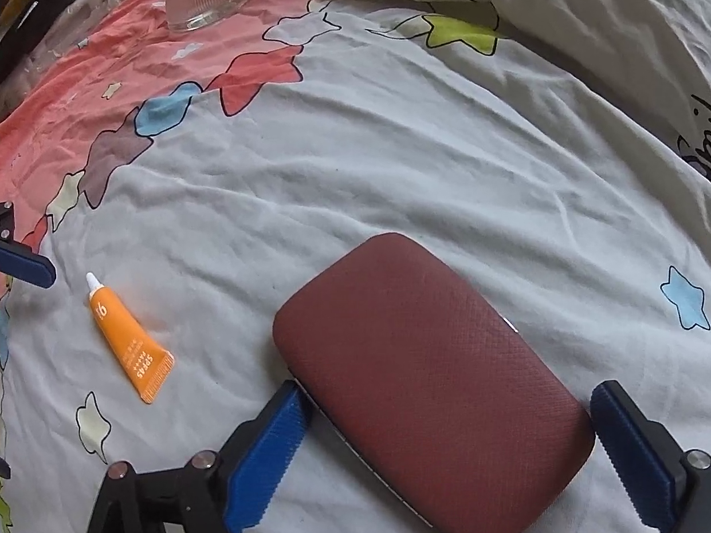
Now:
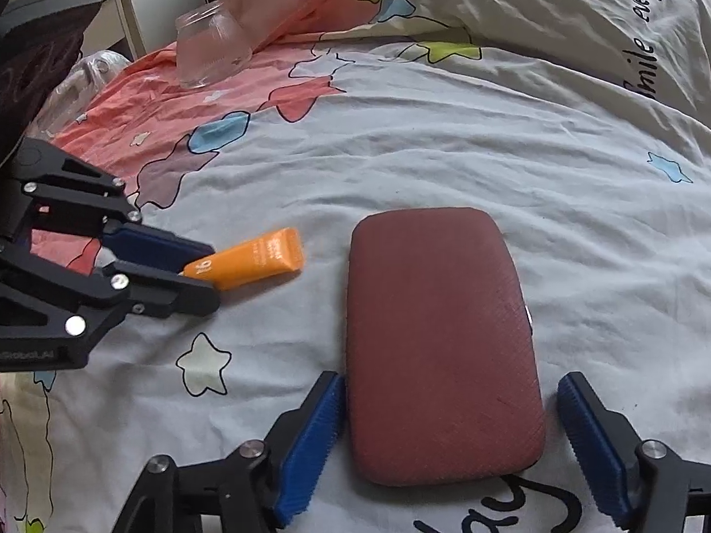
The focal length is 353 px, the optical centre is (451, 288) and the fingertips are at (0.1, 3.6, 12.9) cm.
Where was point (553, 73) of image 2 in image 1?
[581, 102]
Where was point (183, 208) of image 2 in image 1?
[102, 217]
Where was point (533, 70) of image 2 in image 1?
[555, 90]
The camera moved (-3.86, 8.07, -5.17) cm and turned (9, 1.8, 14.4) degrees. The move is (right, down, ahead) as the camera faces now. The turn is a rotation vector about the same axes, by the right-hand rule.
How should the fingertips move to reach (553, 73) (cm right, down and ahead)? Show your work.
Match in image 1: (581, 102)
Lens distortion: too large to triangulate
Estimated depth ≈ 23.1 cm
Right of the camera ≈ 8.0 cm
Down from the camera ≈ -16.9 cm
From the fingertips = (right, down, depth) - fingertips = (8.0, -16.9, 23.1) - (0.1, 3.6, 12.9) = (7.9, -20.5, 10.2) cm
Would closing now pinch that exact spot? no
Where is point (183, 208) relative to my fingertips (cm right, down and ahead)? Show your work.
Match in image 1: (102, 217)
Lens distortion: too large to triangulate
Estimated depth ≈ 16.9 cm
Right of the camera ≈ -16.8 cm
Down from the camera ≈ -5.0 cm
From the fingertips = (right, down, depth) - fingertips = (-16.8, -5.0, 16.9) - (0.1, 3.6, 12.9) = (-16.9, -8.6, 4.0) cm
Would closing now pinch that exact spot? no
